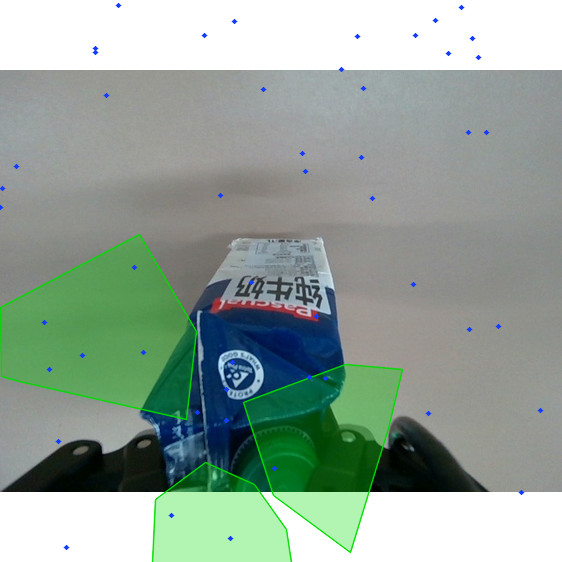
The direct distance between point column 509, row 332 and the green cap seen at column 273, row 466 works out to 39.5 centimeters.
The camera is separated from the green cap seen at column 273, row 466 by 10.3 centimeters.
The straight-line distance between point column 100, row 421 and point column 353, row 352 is 34.6 centimeters.
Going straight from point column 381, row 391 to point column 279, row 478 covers 35.7 centimeters.
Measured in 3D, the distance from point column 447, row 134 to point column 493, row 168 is 5.9 centimeters.
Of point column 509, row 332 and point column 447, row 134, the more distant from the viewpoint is point column 509, row 332.
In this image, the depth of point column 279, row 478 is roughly 10.3 centimeters.
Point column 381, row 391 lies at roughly 42.8 centimeters from the camera.
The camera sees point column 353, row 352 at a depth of 40.5 centimeters.
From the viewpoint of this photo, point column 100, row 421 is 45.0 centimeters away.
